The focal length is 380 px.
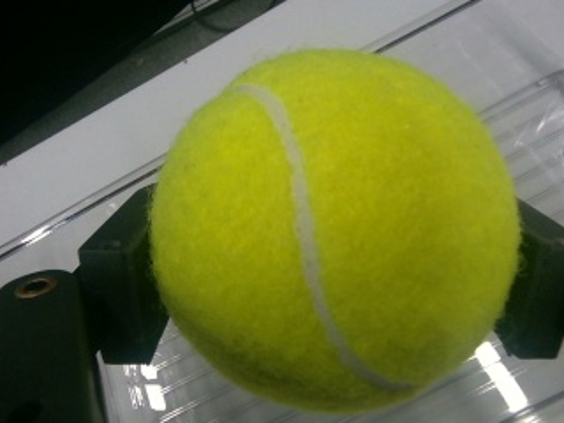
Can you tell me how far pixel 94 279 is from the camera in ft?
0.238

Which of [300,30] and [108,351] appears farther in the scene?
[300,30]

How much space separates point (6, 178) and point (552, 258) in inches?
10.61

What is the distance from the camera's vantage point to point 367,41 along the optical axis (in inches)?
8.13

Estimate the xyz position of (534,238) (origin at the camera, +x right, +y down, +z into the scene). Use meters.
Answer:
(0.049, 0.005, 0.073)

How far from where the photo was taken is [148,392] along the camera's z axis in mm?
165

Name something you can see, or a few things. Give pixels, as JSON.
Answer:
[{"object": "ball", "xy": [335, 230]}]

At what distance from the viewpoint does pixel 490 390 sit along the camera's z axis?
13.8 centimetres

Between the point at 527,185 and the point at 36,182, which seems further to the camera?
the point at 36,182

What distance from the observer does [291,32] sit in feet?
0.724

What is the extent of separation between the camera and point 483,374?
5.52 inches

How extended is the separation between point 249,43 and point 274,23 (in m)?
0.019

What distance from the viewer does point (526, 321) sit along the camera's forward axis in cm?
7.5

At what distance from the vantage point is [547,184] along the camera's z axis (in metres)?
0.158

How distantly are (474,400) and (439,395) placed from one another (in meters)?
0.012

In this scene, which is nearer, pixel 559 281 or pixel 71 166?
pixel 559 281

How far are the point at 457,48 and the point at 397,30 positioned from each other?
0.033 meters

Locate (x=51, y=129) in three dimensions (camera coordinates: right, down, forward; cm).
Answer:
(-60.3, -21.5, 100.8)
